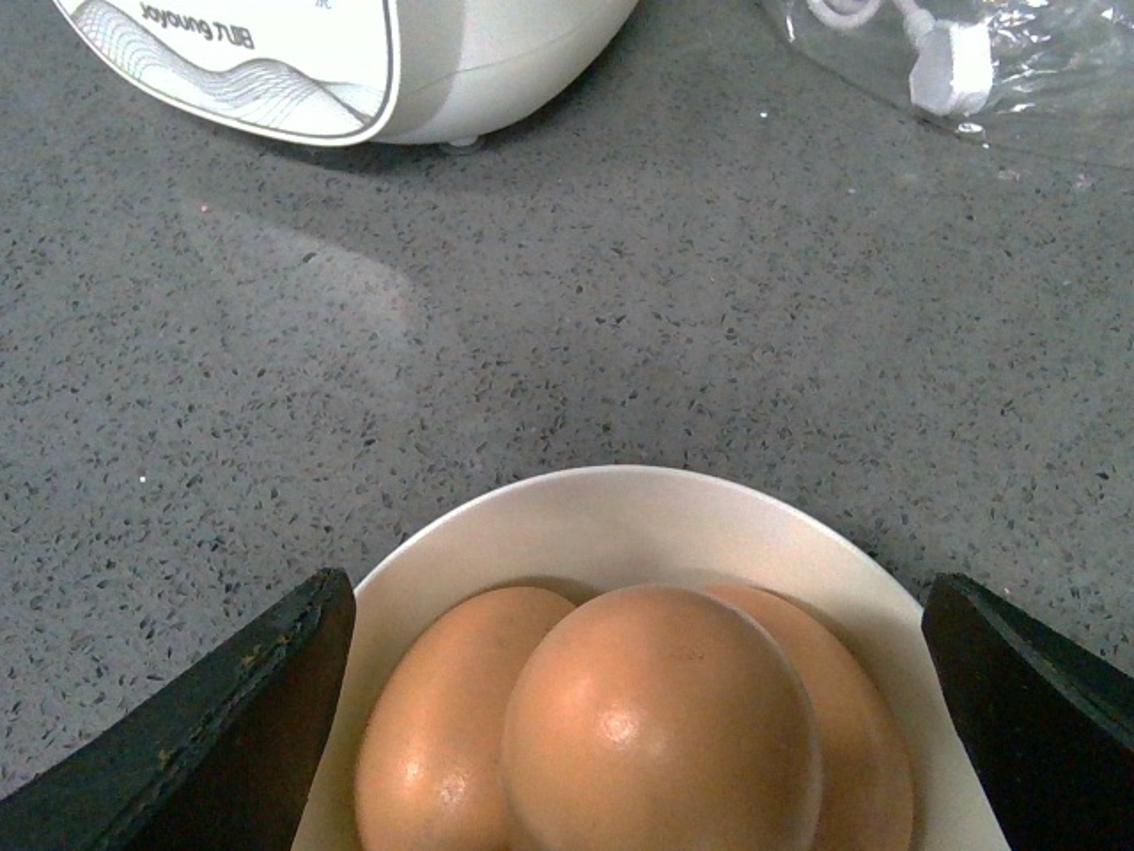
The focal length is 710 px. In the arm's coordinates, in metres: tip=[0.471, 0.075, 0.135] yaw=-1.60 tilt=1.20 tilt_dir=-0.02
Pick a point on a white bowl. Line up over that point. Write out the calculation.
White bowl: pixel (580, 532)
Going straight down, the gripper lands at: (612, 735)
Gap right in the image ≈ -0.007 m
Gap up in the image ≈ 0.027 m
Image right, in the arm's axes = (cos(yaw), sin(yaw)) = (cos(-1.60), sin(-1.60)) = (-0.029, -1.000)
Image up, in the arm's axes = (-sin(yaw), cos(yaw)) = (1.000, -0.029)
Move = gap right · image right + gap up · image up = -0.007 · (-0.029, -1.000) + 0.027 · (1.000, -0.029) = (0.027, 0.006) m
Target = tip + move = (0.471, 0.075) + (0.027, 0.006) = (0.498, 0.081) m
Distance to move = √(0.027² + 0.006²) = 0.028 m
Already lined up (within 0.02 m)? 0.028 ≥ 0.02, so no
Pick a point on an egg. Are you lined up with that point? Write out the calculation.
Egg: pixel (660, 722)
Going straight down, the gripper lands at: (612, 735)
Gap right in the image ≈ 0.003 m
Gap up in the image ≈ -0.022 m
Image right, in the arm's axes = (cos(yaw), sin(yaw)) = (cos(-1.60), sin(-1.60)) = (-0.029, -1.000)
Image up, in the arm's axes = (-sin(yaw), cos(yaw)) = (1.000, -0.029)
Move = gap right · image right + gap up · image up = 0.003 · (-0.029, -1.000) + (-0.022) · (1.000, -0.029) = (-0.022, -0.002) m
Target = tip + move = (0.471, 0.075) + (-0.022, -0.002) = (0.449, 0.073) m
Distance to move = √((-0.022)² + (-0.002)²) = 0.022 m
Lined up (within 0.02 m)? 0.022 ≥ 0.02, so no
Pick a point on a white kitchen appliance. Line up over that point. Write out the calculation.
White kitchen appliance: pixel (312, 71)
Going straight down, the gripper lands at: (612, 735)
Gap right in the image ≈ -0.088 m
Gap up in the image ≈ 0.177 m
Image right, in the arm's axes = (cos(yaw), sin(yaw)) = (cos(-1.60), sin(-1.60)) = (-0.029, -1.000)
Image up, in the arm's axes = (-sin(yaw), cos(yaw)) = (1.000, -0.029)
Move = gap right · image right + gap up · image up = -0.088 · (-0.029, -1.000) + 0.177 · (1.000, -0.029) = (0.180, 0.083) m
Target = tip + move = (0.471, 0.075) + (0.180, 0.083) = (0.651, 0.158) m
Distance to move = √(0.180² + 0.083²) = 0.198 m
Already lined up (within 0.02 m)? 0.198 ≥ 0.02, so no
